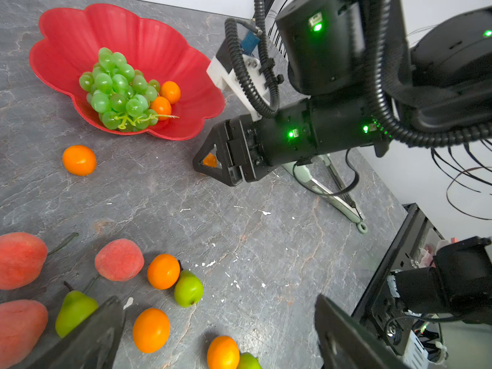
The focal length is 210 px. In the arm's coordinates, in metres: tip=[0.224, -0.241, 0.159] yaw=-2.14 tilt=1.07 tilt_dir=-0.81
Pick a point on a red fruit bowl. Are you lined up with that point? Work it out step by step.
Red fruit bowl: at (150, 41)
Spot straight below the gripper: (161, 315)
Offset right in the picture ≈ -0.076 m
Offset up in the picture ≈ 0.388 m
Picture right, in the arm's axes = (cos(yaw), sin(yaw)) = (cos(-2.14), sin(-2.14)) = (-0.539, -0.842)
Picture up, in the arm's axes = (-sin(yaw), cos(yaw)) = (0.842, -0.539)
Move = offset right × picture right + offset up × picture up = -0.076 × (-0.539, -0.842) + 0.388 × (0.842, -0.539) = (0.368, -0.145) m
Target = tip + move = (0.224, -0.241) + (0.368, -0.145) = (0.592, -0.386) m
Distance to move = √(0.368² + (-0.145)²) = 0.396 m
Lined up (within 0.02 m)? 0.396 ≥ 0.02, so no
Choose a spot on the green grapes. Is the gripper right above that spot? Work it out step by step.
Green grapes: at (117, 89)
Spot straight below the gripper: (161, 315)
Offset right in the picture ≈ -0.088 m
Offset up in the picture ≈ 0.211 m
Picture right, in the arm's axes = (cos(yaw), sin(yaw)) = (cos(-2.14), sin(-2.14)) = (-0.539, -0.842)
Picture up, in the arm's axes = (-sin(yaw), cos(yaw)) = (0.842, -0.539)
Move = offset right × picture right + offset up × picture up = -0.088 × (-0.539, -0.842) + 0.211 × (0.842, -0.539) = (0.225, -0.040) m
Target = tip + move = (0.224, -0.241) + (0.225, -0.040) = (0.449, -0.281) m
Distance to move = √(0.225² + (-0.040)²) = 0.229 m
Lined up (within 0.02 m)? 0.229 ≥ 0.02, so no
